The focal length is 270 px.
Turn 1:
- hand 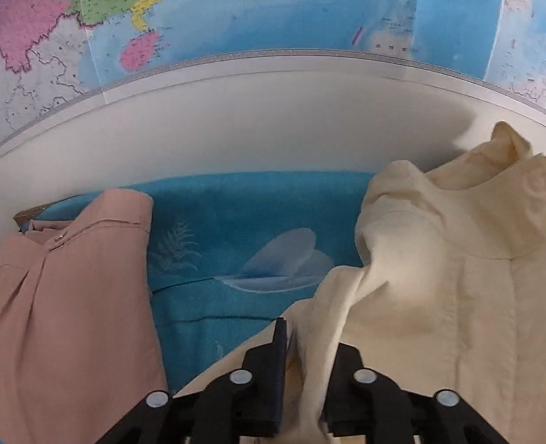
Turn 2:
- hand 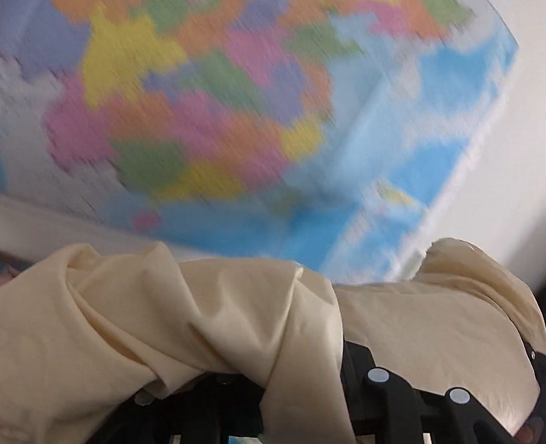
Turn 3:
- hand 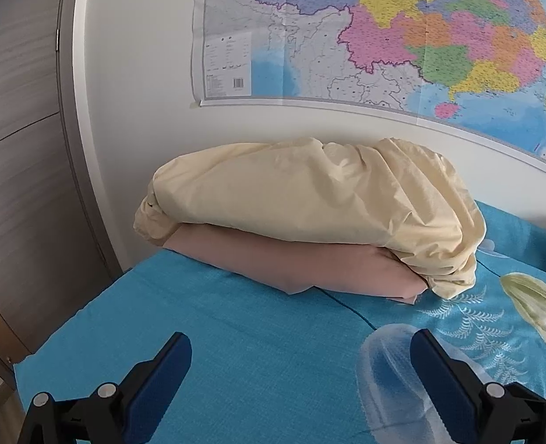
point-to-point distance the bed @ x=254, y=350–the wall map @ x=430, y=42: 47.1 centimeters
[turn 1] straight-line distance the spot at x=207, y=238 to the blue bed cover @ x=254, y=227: 4.4 centimeters
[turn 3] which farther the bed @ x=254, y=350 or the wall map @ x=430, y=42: The wall map
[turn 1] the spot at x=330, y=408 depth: 6.2 centimeters
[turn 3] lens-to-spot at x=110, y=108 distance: 80.9 centimeters
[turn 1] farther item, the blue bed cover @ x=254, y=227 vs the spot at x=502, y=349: The blue bed cover @ x=254, y=227
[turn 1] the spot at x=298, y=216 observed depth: 23.8 centimeters
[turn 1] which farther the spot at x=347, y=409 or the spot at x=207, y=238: The spot at x=207, y=238
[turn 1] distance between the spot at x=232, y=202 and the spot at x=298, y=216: 5.9 centimeters
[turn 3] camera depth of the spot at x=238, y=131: 56.9 centimeters
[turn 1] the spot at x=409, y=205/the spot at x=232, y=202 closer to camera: The spot at x=409, y=205
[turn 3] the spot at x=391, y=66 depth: 34.8 centimeters
